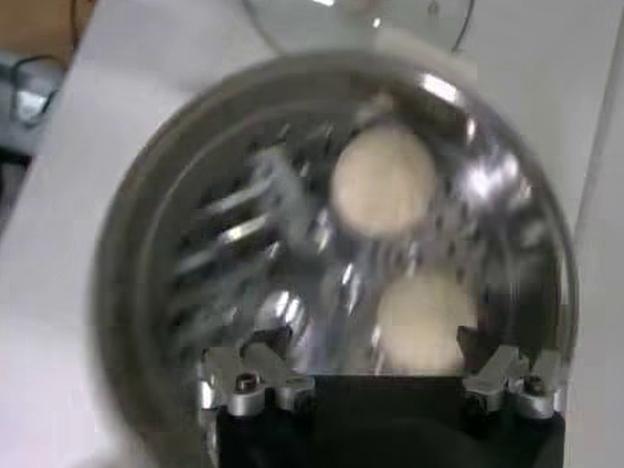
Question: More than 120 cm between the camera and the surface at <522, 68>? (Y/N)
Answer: N

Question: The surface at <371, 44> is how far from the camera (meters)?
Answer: Estimated at 0.508 m.

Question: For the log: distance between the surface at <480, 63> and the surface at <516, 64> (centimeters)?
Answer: Close to 4.9 cm.

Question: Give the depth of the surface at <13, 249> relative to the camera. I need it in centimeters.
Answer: 45.8 cm, roughly.

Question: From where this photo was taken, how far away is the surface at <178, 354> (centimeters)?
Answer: Roughly 31.5 cm from the viewpoint.

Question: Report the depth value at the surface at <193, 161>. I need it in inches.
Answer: It's 12.2 in away.

